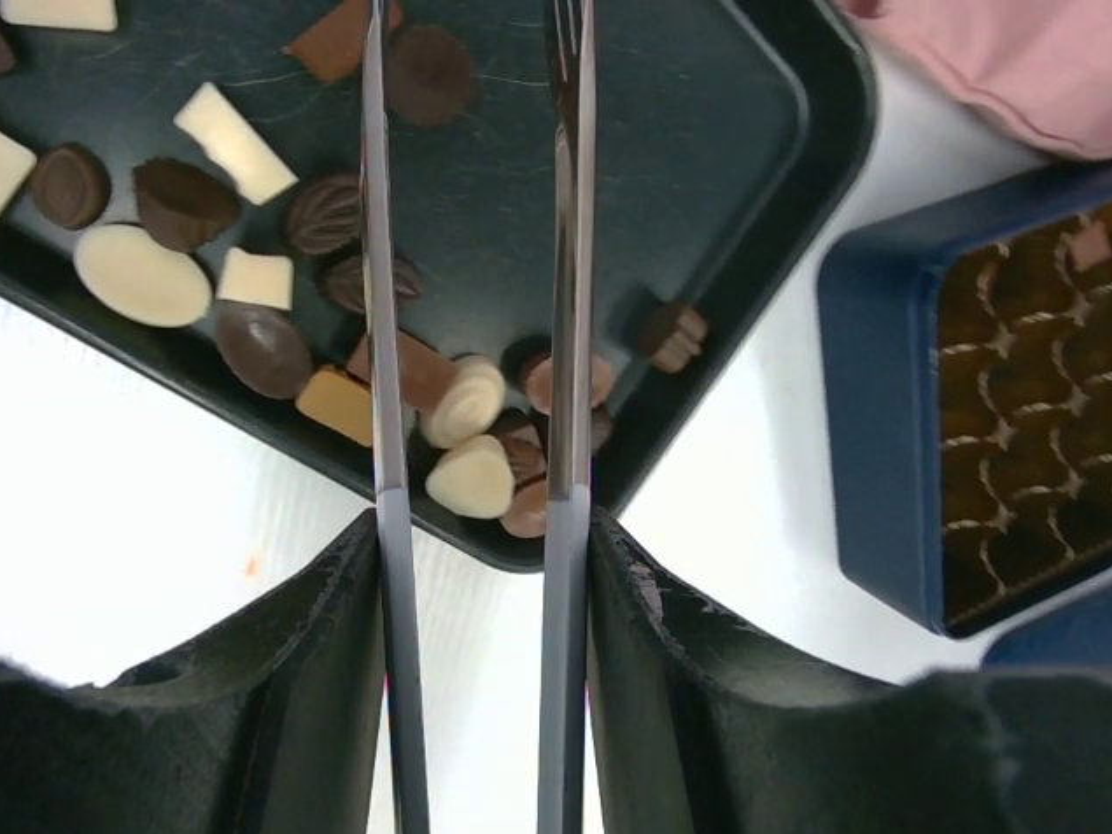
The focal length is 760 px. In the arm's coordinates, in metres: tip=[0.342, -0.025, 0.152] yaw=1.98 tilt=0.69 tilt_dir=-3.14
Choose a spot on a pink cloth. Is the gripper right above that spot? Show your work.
Pink cloth: at (1093, 74)
Going straight down, the gripper lands at: (379, 390)
Error right in the picture ~ 0.296 m
Error up in the picture ~ 0.115 m
Picture right, in the arm's axes = (cos(yaw), sin(yaw)) = (cos(1.98), sin(1.98)) = (-0.398, 0.917)
Picture up, in the arm's axes = (-sin(yaw), cos(yaw)) = (-0.917, -0.398)
Move = error right * picture right + error up * picture up = 0.296 * (-0.398, 0.917) + 0.115 * (-0.917, -0.398) = (-0.223, 0.226) m
Target = tip + move = (0.342, -0.025) + (-0.223, 0.226) = (0.119, 0.201) m
Distance to move = sqrt((-0.223)**2 + 0.226**2) = 0.317 m
Lined up (within 0.02 m)? 0.317 >= 0.02, so no
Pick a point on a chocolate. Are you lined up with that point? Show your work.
Chocolate: at (186, 202)
Going straight down, the gripper lands at: (379, 390)
Error right in the picture ~ -0.057 m
Error up in the picture ~ 0.063 m
Picture right, in the arm's axes = (cos(yaw), sin(yaw)) = (cos(1.98), sin(1.98)) = (-0.398, 0.917)
Picture up, in the arm's axes = (-sin(yaw), cos(yaw)) = (-0.917, -0.398)
Move = error right * picture right + error up * picture up = -0.057 * (-0.398, 0.917) + 0.063 * (-0.917, -0.398) = (-0.035, -0.077) m
Target = tip + move = (0.342, -0.025) + (-0.035, -0.077) = (0.307, -0.102) m
Distance to move = sqrt((-0.035)**2 + (-0.077)**2) = 0.085 m
Lined up (within 0.02 m)? 0.085 >= 0.02, so no
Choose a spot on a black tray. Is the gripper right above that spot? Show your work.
Black tray: at (738, 97)
Going straight down, the gripper lands at: (379, 390)
Error right in the picture ~ 0.145 m
Error up in the picture ~ 0.103 m
Picture right, in the arm's axes = (cos(yaw), sin(yaw)) = (cos(1.98), sin(1.98)) = (-0.398, 0.917)
Picture up, in the arm's axes = (-sin(yaw), cos(yaw)) = (-0.917, -0.398)
Move = error right * picture right + error up * picture up = 0.145 * (-0.398, 0.917) + 0.103 * (-0.917, -0.398) = (-0.152, 0.092) m
Target = tip + move = (0.342, -0.025) + (-0.152, 0.092) = (0.190, 0.067) m
Distance to move = sqrt((-0.152)**2 + 0.092**2) = 0.178 m
Lined up (within 0.02 m)? 0.178 >= 0.02, so no
